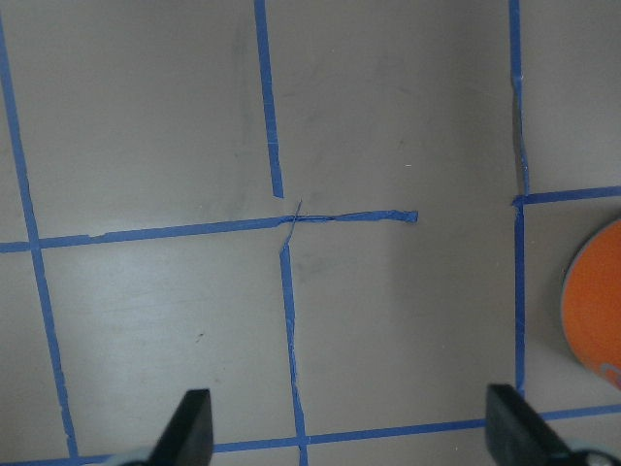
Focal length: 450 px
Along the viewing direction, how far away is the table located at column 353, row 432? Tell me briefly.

It's about 0.482 m away.

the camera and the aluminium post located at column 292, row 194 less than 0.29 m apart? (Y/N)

I can't find the aluminium post in this picture.

